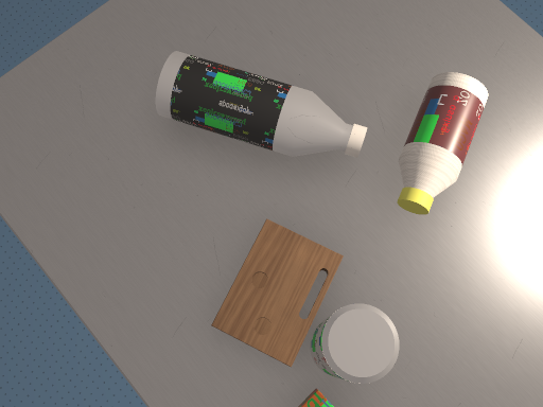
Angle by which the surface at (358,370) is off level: 0°
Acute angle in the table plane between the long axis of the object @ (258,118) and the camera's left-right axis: 19°
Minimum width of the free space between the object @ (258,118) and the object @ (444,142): 3.8 cm
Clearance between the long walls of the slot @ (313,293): 0.9 cm
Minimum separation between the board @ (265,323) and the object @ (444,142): 7.1 cm
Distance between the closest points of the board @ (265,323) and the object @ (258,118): 6.4 cm
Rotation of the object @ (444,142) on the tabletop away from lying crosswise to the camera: 66°
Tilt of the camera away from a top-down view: 16°
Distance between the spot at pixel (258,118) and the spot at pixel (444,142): 17.0 cm
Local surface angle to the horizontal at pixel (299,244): 0°
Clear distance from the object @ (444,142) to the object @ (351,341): 11.5 cm
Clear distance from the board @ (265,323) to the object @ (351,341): 0.4 cm
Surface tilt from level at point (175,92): 35°
